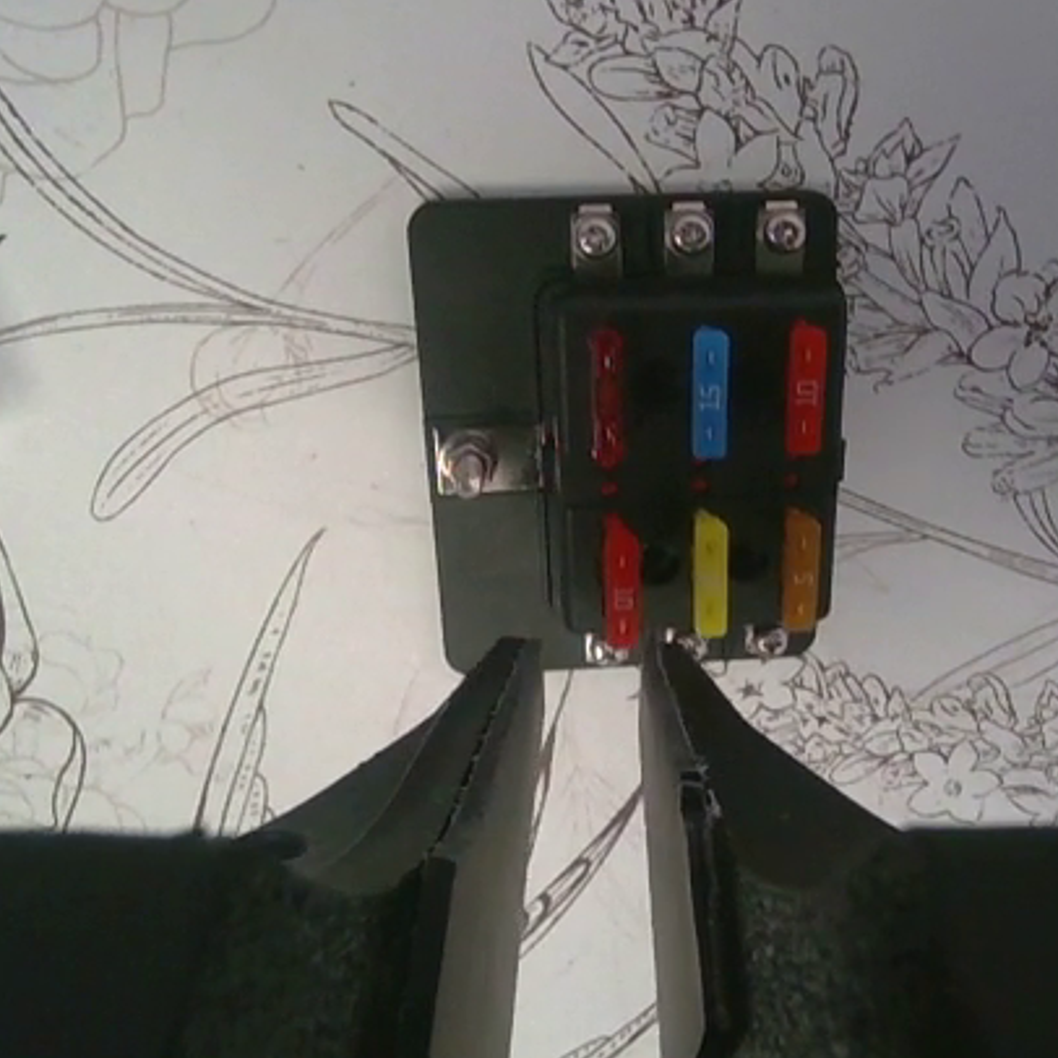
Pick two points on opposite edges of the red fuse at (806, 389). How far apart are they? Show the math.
Physical size ≈ 2.1 cm
Endpoints: (804, 455), (809, 325)
Size in pixels = √((809 - 804)² + (455 - 325)²) = 130 px
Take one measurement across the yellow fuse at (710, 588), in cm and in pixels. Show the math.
Physical size ≈ 2.1 cm
Endpoints: (710, 514), (710, 637)
Size in pixels = 637 - 514 = 123 px
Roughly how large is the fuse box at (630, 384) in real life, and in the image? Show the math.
Physical size ≈ 7.5 cm
Endpoints: (626, 196), (636, 654)
Size in pixels = √((636 - 626)² + (654 - 196)²) = 458 px
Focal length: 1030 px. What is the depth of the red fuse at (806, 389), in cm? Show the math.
Distance = focal length · physical size / size in pixels = 1030 · 2.1 / 130 = 16.6 cm
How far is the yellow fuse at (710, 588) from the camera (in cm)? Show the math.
Distance = focal length · physical size / size in pixels = 1030 · 2.1 / 123 = 17.6 cm
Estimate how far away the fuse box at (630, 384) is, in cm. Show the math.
Distance = focal length · physical size / size in pixels = 1030 · 7.5 / 458 = 16.9 cm
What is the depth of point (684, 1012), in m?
0.083
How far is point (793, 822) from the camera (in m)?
0.082
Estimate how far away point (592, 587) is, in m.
0.170
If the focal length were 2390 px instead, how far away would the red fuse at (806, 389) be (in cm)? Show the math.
Distance = focal length · physical size / size in pixels = 2390 · 2.1 / 130 = 38.6 cm
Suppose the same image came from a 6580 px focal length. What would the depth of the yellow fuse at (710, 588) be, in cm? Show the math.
Distance = focal length · physical size / size in pixels = 6580 · 2.1 / 123 = 112.3 cm
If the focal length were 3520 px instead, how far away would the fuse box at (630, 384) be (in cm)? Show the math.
Distance = focal length · physical size / size in pixels = 3520 · 7.5 / 458 = 57.6 cm
